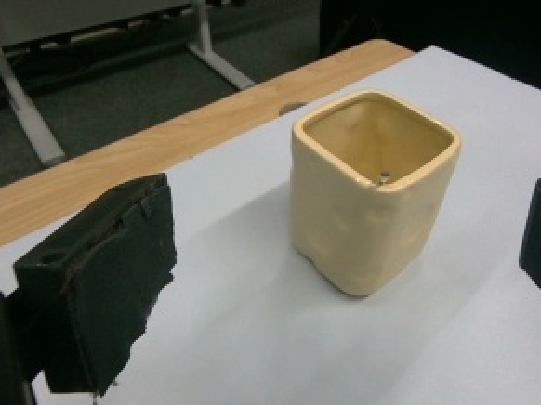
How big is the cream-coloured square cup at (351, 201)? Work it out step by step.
Real size ≈ 13.2 cm
Edge pixels: (321, 274), (395, 97)
Apparent size = sqrt((395 - 321)^2 + (274 - 97)^2) = 192 px
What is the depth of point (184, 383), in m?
0.238
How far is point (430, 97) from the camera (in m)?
0.486
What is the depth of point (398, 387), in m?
0.242
